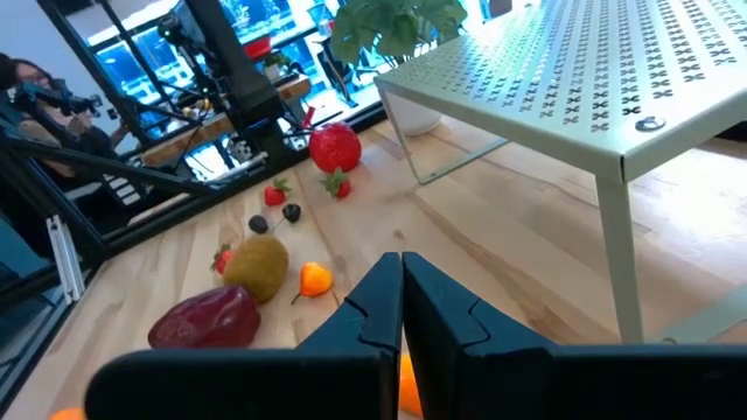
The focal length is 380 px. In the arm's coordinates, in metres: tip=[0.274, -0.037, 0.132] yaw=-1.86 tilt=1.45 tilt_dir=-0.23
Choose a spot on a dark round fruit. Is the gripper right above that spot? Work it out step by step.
Dark round fruit: pixel (258, 222)
Spot straight below the gripper: below the image
Gap right in the image ≈ -0.229 m
Gap up in the image ≈ 0.357 m
Image right, in the arm's axes = (cos(yaw), sin(yaw)) = (cos(-1.86), sin(-1.86)) = (-0.285, -0.958)
Image up, in the arm's axes = (-sin(yaw), cos(yaw)) = (0.958, -0.285)
Move = gap right × image right + gap up × image up = -0.229 × (-0.285, -0.958) + 0.357 × (0.958, -0.285) = (0.407, 0.118) m
Goal = tip + move = (0.274, -0.037) + (0.407, 0.118) = (0.681, 0.081) m
Distance to move = √(0.407² + 0.118²) = 0.424 m
Lined up (within 0.02 m)? 0.424 ≥ 0.02, so no
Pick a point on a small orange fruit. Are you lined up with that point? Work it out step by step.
Small orange fruit: pixel (318, 278)
Spot straight below the gripper: below the image
Gap right in the image ≈ -0.117 m
Gap up in the image ≈ 0.189 m
Image right, in the arm's axes = (cos(yaw), sin(yaw)) = (cos(-1.86), sin(-1.86)) = (-0.285, -0.958)
Image up, in the arm's axes = (-sin(yaw), cos(yaw)) = (0.958, -0.285)
Move = gap right × image right + gap up × image up = -0.117 × (-0.285, -0.958) + 0.189 × (0.958, -0.285) = (0.214, 0.058) m
Goal = tip + move = (0.274, -0.037) + (0.214, 0.058) = (0.488, 0.021) m
Distance to move = √(0.214² + 0.058²) = 0.222 m
Lined up (within 0.02 m)? 0.222 ≥ 0.02, so no
